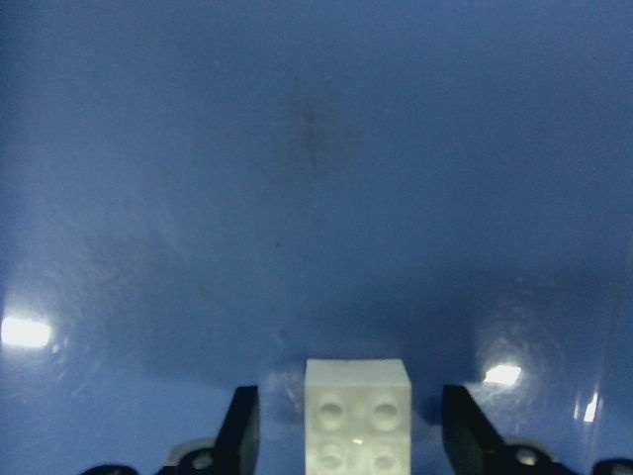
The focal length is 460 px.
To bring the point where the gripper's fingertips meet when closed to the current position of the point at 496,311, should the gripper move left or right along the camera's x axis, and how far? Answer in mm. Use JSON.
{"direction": "right", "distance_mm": 49}

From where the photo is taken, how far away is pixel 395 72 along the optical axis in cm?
15.1

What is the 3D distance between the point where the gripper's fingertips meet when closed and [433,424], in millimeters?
30

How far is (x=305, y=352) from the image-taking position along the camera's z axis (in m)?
0.16

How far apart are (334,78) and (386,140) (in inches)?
1.04

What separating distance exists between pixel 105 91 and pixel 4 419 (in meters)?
0.13

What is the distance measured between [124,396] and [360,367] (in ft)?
0.29

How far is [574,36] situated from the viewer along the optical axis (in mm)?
147

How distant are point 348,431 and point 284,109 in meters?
0.11

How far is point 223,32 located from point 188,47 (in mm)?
13

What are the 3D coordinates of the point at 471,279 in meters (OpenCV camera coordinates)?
(0.052, 0.015, 0.157)

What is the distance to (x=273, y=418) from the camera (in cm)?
16.6

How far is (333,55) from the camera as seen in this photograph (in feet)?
0.49

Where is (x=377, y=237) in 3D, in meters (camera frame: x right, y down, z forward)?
(0.019, 0.000, 0.157)

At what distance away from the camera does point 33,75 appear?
154 mm

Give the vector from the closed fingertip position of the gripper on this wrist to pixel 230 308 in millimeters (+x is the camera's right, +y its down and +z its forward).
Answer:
(-44, -33, 1)

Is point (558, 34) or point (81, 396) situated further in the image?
point (81, 396)

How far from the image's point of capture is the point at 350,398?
143mm

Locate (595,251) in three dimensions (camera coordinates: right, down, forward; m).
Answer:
(0.093, 0.005, 0.155)

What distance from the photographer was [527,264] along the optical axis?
156 mm

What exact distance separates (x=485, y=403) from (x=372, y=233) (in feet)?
0.24

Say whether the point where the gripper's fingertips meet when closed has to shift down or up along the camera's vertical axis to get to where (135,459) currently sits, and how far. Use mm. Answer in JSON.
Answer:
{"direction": "down", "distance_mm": 25}

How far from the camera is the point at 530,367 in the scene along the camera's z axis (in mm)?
160
